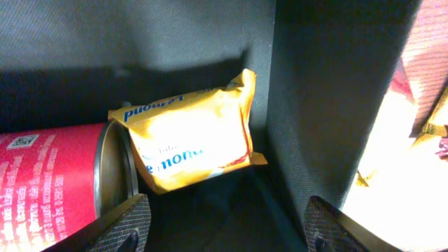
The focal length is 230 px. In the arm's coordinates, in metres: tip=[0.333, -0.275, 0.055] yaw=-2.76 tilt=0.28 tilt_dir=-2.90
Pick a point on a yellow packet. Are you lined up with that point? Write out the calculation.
Yellow packet: at (189, 129)
Where the gripper would land: (208, 164)
Offset right in the picture ≈ -0.008 m
Offset up in the picture ≈ 0.021 m
Picture right, in the arm's axes = (cos(yaw), sin(yaw)) = (cos(-2.76), sin(-2.76)) = (-0.928, -0.372)
Picture up, in the arm's axes = (-sin(yaw), cos(yaw)) = (0.372, -0.928)
Move = offset right × picture right + offset up × picture up = -0.008 × (-0.928, -0.372) + 0.021 × (0.372, -0.928) = (0.015, -0.017) m
Target = tip + move = (0.333, -0.275) + (0.015, -0.017) = (0.348, -0.292) m
Length of the move = √(0.015² + (-0.017)²) = 0.023 m
Lined up (within 0.02 m)? 0.023 ≥ 0.02, so no
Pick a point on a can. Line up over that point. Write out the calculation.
Can: at (68, 175)
Where the gripper would land: (208, 164)
Offset right in the picture ≈ -0.053 m
Offset up in the picture ≈ 0.023 m (measured parallel to the ground, though from here the point appears below the landing spot)
Picture right, in the arm's axes = (cos(yaw), sin(yaw)) = (cos(-2.76), sin(-2.76)) = (-0.928, -0.372)
Picture up, in the arm's axes = (-sin(yaw), cos(yaw)) = (0.372, -0.928)
Move = offset right × picture right + offset up × picture up = -0.053 × (-0.928, -0.372) + 0.023 × (0.372, -0.928) = (0.058, -0.002) m
Target = tip + move = (0.333, -0.275) + (0.058, -0.002) = (0.391, -0.277) m
Length of the move = √(0.058² + (-0.002)²) = 0.058 m
Lined up before the move (within 0.02 m)? 0.058 ≥ 0.02, so no
